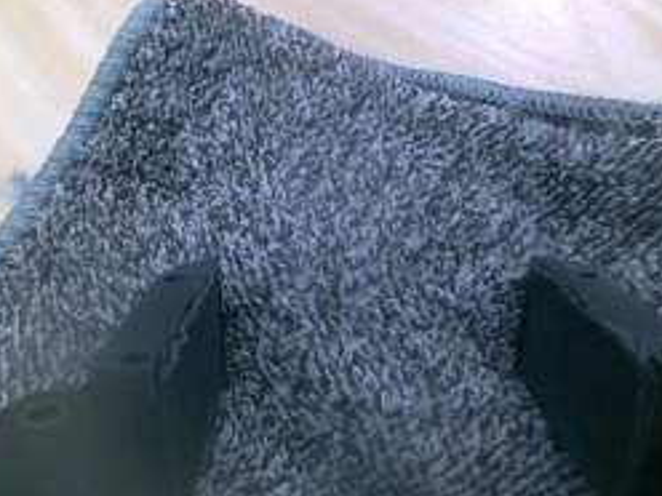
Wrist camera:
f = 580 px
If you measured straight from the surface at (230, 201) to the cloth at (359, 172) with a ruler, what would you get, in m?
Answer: 0.028 m
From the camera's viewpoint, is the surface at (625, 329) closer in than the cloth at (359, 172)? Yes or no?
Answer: Yes
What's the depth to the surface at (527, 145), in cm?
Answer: 12.0 cm
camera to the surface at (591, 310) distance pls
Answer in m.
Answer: 0.079 m
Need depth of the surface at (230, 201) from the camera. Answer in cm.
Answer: 11.8 cm
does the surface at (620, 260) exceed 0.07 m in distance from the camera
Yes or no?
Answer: Yes
